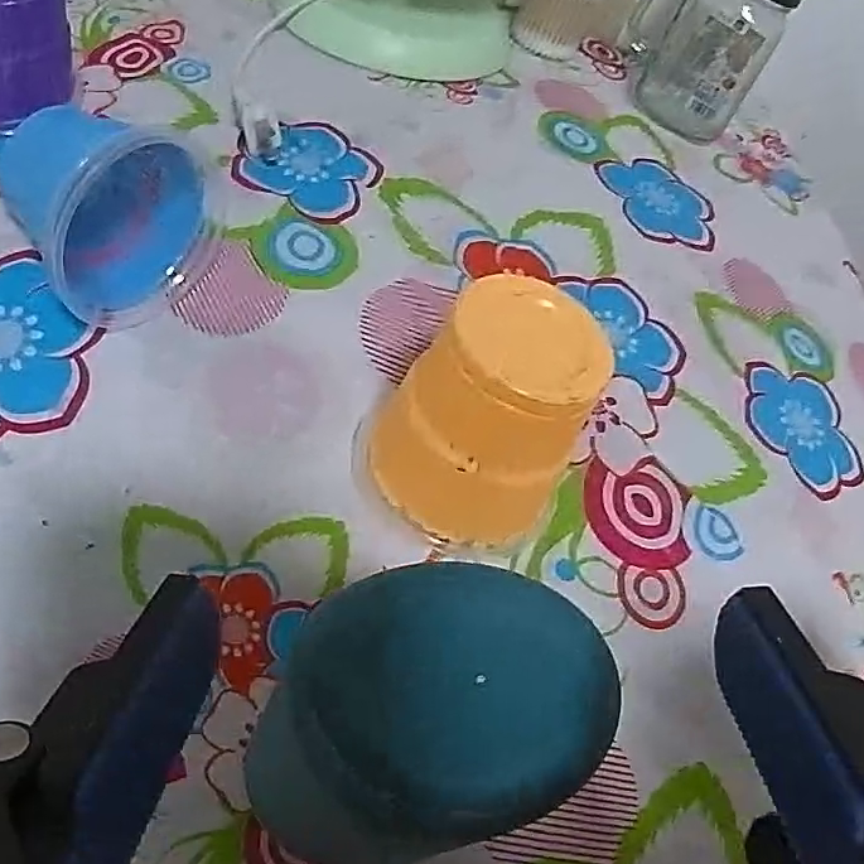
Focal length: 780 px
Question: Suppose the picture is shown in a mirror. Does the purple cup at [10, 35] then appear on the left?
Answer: no

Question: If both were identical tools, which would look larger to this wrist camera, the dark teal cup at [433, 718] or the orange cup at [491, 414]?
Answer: the dark teal cup

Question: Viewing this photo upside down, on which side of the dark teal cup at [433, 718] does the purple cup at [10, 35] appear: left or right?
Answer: right

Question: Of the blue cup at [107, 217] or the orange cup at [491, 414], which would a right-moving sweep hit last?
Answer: the orange cup

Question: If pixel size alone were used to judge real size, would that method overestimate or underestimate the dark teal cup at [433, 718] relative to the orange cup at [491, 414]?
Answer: overestimate

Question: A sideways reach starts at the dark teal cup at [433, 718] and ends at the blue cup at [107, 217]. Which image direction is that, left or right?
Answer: left

